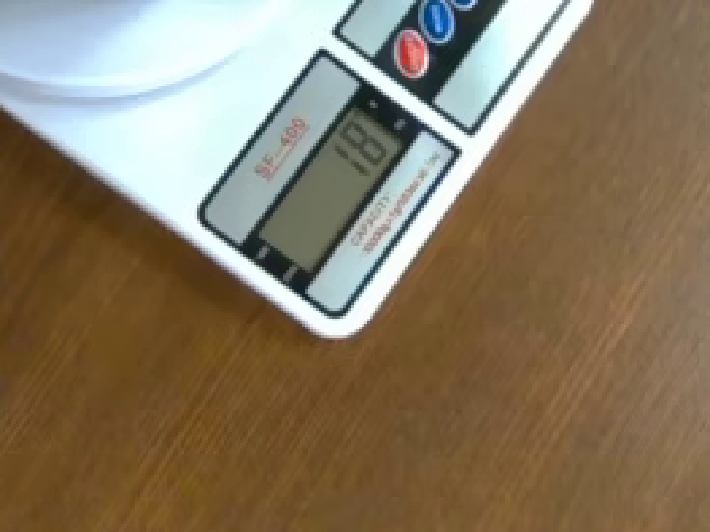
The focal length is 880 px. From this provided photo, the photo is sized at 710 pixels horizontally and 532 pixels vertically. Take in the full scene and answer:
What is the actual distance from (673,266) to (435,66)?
0.10m

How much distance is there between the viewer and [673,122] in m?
0.30

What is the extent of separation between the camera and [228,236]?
273mm

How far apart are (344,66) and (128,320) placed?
0.356 ft

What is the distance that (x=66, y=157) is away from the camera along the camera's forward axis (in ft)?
0.98

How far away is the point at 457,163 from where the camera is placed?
28.3cm

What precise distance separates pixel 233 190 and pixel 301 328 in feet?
0.17

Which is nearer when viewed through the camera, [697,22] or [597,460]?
[597,460]

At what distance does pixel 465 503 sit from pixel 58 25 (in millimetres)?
194

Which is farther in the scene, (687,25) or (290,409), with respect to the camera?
(687,25)

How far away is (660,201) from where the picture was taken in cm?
29.7

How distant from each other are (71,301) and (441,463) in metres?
0.13

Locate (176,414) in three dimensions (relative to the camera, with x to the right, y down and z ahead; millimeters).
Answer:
(-58, 48, 283)

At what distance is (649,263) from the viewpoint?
29.3 centimetres

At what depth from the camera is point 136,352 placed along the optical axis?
0.29 metres

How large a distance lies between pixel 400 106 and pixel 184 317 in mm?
98

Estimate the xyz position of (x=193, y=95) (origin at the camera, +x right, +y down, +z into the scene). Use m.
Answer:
(-0.051, -0.053, 0.278)

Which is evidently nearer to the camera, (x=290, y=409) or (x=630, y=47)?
(x=290, y=409)

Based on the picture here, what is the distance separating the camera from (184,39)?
0.880 ft

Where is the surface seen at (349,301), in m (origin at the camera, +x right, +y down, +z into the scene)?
(-0.002, 0.011, 0.274)

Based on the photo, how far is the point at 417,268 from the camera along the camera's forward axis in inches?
11.52
